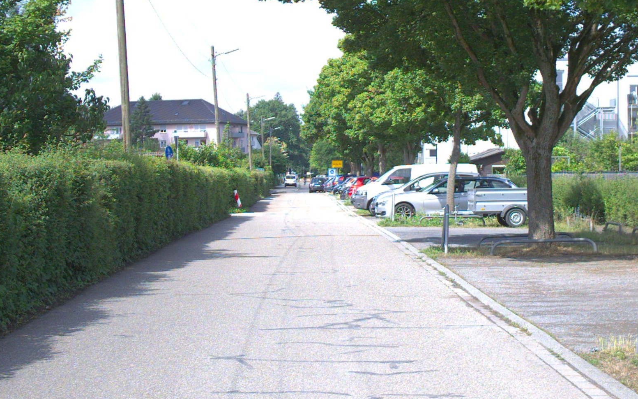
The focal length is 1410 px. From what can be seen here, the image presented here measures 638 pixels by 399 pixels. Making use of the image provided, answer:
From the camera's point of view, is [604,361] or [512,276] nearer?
[604,361]

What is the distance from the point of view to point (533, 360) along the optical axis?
11.4 metres

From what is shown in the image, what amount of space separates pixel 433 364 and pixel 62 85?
12.2m

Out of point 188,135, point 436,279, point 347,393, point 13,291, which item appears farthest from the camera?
point 188,135

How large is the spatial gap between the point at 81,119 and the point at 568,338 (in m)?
11.9

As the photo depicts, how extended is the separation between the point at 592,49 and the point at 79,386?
17403mm

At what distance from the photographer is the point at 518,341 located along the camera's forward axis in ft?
41.6

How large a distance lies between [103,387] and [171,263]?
1273 centimetres

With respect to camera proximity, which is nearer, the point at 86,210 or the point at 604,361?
the point at 604,361

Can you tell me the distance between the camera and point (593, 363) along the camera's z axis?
11110mm

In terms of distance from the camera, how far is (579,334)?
43.6 feet

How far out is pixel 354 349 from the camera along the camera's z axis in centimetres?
1209

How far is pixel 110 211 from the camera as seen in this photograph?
764 inches

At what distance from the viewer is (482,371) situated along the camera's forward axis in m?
10.9

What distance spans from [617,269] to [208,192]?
1713 cm

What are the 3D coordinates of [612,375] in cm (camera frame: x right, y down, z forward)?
(218, 129, 1045)

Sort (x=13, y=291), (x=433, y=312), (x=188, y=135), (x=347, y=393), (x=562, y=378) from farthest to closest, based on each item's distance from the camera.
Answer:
1. (x=188, y=135)
2. (x=433, y=312)
3. (x=13, y=291)
4. (x=562, y=378)
5. (x=347, y=393)

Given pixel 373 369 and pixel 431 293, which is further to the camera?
pixel 431 293

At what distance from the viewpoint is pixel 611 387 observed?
394 inches

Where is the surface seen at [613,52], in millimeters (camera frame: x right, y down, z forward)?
(6059, -3003, 28983)

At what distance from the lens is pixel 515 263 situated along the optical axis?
2298cm

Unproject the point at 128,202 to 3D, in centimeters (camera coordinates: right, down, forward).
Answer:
(-283, 4, 2084)

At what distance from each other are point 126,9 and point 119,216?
950 centimetres
